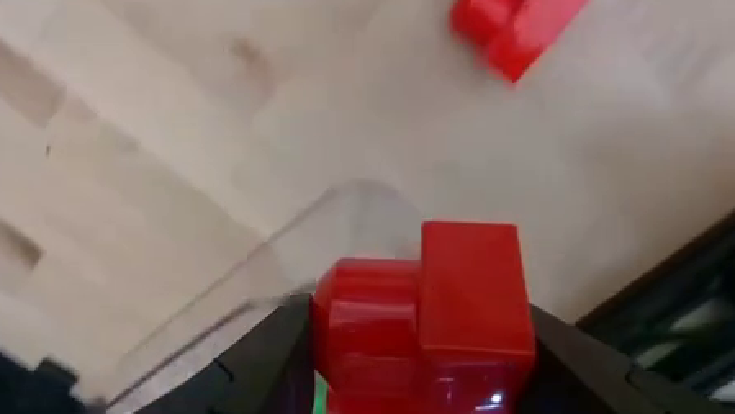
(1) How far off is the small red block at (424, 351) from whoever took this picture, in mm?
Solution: 82mm
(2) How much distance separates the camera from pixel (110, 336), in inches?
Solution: 12.8in
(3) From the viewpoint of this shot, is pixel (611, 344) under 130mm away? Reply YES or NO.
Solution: NO
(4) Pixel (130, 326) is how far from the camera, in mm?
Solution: 320mm
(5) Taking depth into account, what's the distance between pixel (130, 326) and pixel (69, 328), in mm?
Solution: 40mm
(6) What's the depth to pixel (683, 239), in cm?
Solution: 27.2cm
